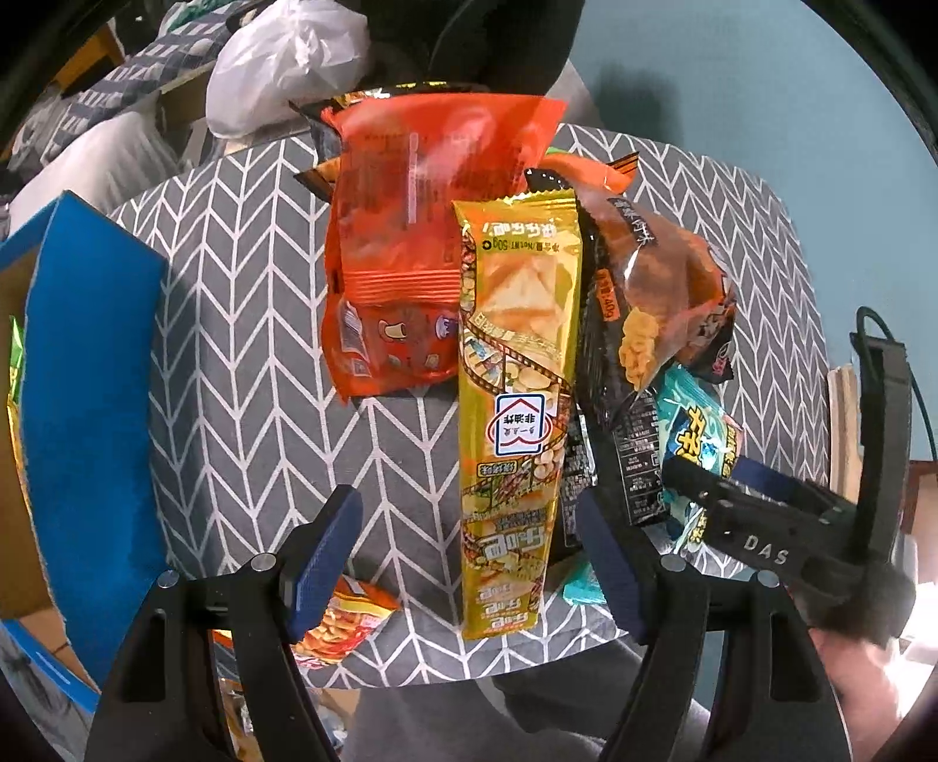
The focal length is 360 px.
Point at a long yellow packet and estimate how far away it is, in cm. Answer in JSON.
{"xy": [522, 247], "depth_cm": 10.5}
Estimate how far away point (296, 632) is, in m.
0.060
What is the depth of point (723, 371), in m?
0.192
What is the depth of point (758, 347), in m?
0.236
